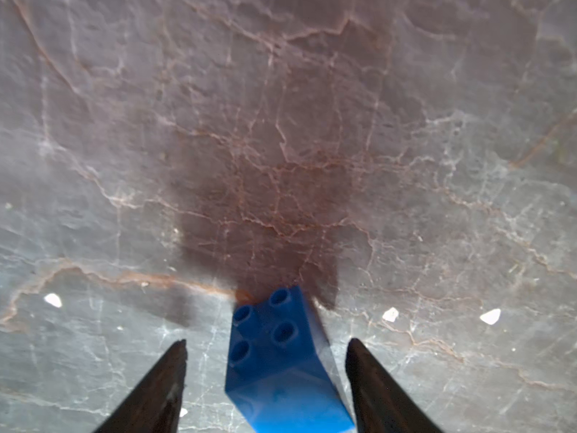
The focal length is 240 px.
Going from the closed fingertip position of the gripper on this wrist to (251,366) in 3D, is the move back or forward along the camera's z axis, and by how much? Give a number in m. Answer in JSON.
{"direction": "back", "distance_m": 0.017}

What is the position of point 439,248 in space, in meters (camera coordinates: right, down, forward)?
(0.060, 0.012, 0.105)

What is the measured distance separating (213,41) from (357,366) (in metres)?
0.11

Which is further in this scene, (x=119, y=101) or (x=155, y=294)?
(x=155, y=294)

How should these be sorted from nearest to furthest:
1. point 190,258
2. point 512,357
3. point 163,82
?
point 163,82, point 190,258, point 512,357

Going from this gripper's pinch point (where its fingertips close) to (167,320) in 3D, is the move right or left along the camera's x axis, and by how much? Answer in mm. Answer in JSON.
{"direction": "left", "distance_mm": 43}

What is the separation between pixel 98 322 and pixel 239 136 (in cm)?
9.5

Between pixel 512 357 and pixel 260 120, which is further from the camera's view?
pixel 512 357

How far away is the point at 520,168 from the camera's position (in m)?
0.10

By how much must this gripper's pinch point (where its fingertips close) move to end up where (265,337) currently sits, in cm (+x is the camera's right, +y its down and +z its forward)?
(0.2, -1.2, -1.2)

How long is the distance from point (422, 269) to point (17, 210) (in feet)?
0.51

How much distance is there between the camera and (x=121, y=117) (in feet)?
0.24

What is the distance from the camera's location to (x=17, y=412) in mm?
109

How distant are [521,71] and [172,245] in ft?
0.42

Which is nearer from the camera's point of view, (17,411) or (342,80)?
(342,80)

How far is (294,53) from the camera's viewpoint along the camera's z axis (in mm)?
73

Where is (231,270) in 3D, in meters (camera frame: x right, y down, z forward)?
(-0.023, 0.020, 0.096)

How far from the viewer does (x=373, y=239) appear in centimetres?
9.9

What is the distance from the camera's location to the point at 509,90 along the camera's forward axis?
8.6 centimetres

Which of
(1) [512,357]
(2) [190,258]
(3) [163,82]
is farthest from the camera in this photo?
(1) [512,357]

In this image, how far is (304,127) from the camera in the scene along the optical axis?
0.266ft

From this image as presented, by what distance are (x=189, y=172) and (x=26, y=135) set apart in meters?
0.05

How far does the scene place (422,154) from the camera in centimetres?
9.0

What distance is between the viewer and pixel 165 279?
9.4 centimetres

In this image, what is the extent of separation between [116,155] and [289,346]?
0.262 ft

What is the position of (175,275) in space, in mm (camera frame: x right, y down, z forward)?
(-45, 22, 94)

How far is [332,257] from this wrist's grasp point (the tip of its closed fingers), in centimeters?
4.4
